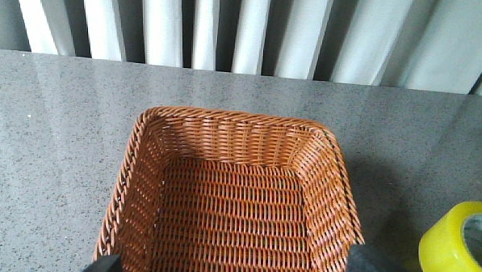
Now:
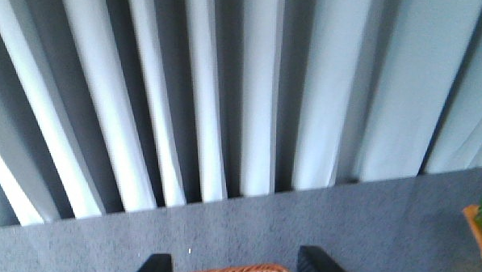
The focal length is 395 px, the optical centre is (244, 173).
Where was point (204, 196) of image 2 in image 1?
[236, 67]
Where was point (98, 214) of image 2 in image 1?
[118, 59]
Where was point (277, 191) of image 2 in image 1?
[315, 79]
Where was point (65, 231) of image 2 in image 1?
[80, 65]
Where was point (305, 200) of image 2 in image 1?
[346, 91]
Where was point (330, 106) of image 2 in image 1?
out of view
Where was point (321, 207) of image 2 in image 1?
[362, 101]
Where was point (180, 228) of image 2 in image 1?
[206, 89]
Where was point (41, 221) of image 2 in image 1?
[55, 52]
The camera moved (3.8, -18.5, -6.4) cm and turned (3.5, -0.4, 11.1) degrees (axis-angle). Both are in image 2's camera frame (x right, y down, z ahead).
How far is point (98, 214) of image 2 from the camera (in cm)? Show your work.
Match in image 1: (118, 59)
Lens distortion: small
With the camera's turn undone = (118, 59) rotated by (-3.5, 0.4, -11.1) degrees = (106, 110)
Disparity in y = 110 - 214 = -104 px
Pixels from centre = 110 - 173 = -63 px
Depth = (focal length * move down - pixels from centre * move ahead) / disparity = (395 * (-18.5) - (-63) * (-6.4)) / (-104) = (-7307.5 - 403.2) / (-104) = -7710.7 / (-104) = 74.1 cm
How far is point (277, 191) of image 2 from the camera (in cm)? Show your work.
Match in image 1: (315, 79)
Lens distortion: small
With the camera's turn undone = (315, 79) rotated by (-3.5, 0.4, -11.1) degrees = (300, 92)
Disparity in y = 92 - 191 = -99 px
Pixels from centre = 92 - 173 = -81 px
Depth = (focal length * move down - pixels from centre * move ahead) / disparity = (395 * (-18.5) - (-81) * (-6.4)) / (-99) = (-7307.5 - 518.4) / (-99) = -7825.9 / (-99) = 79.0 cm
